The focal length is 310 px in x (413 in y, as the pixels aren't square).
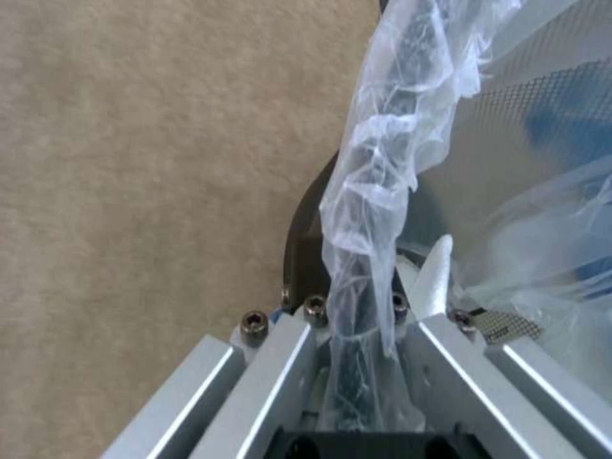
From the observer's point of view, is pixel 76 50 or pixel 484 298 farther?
pixel 76 50

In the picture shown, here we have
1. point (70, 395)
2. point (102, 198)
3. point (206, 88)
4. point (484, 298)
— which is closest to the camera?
point (484, 298)

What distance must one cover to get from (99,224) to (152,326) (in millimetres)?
113

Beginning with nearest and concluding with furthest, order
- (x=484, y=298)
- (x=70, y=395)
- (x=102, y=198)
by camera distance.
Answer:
1. (x=484, y=298)
2. (x=70, y=395)
3. (x=102, y=198)

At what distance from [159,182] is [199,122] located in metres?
0.081

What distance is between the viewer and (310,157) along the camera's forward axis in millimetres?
439

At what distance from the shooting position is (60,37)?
0.404 metres

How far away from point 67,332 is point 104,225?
95 mm

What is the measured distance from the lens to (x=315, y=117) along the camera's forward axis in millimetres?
454

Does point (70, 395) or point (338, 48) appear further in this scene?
point (338, 48)

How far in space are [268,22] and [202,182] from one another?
21.9cm

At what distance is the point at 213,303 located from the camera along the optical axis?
37.3 cm

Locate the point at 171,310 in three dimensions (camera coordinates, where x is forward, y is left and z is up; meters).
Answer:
(0.362, 0.157, -0.069)

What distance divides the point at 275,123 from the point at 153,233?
0.194 meters

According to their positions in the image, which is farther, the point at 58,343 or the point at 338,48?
the point at 338,48

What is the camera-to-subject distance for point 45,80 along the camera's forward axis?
1.273 ft

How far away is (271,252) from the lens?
40.0 centimetres

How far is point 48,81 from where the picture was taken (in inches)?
15.30

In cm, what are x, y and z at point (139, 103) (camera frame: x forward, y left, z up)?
(40.6, 21.9, 12.7)

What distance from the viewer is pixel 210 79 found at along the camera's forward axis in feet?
1.424

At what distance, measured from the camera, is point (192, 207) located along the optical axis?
392 mm

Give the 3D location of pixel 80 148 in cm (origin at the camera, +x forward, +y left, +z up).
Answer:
(37.9, 27.8, 7.7)
